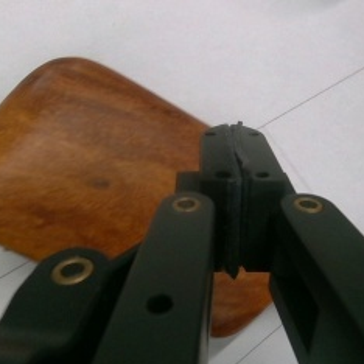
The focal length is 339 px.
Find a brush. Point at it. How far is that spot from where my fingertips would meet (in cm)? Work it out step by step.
Where the fingertips would meet: at (220, 172), depth ≈ 10.8 cm
Brush: at (86, 174), depth ≈ 12.2 cm
Forward = object depth - fingertip depth = 12.2 - 10.8 = 1.4 cm
Right of the fingertips ≈ -4.8 cm
Down from the fingertips ≈ 0.0 cm
Straight-line distance = sqrt(forward^2 + right^2 + down^2) = sqrt(1.4^2 + (-4.8)^2 + 0.0^2) = 5.0 cm
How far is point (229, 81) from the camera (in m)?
0.206
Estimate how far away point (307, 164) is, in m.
0.198
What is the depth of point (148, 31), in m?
0.206
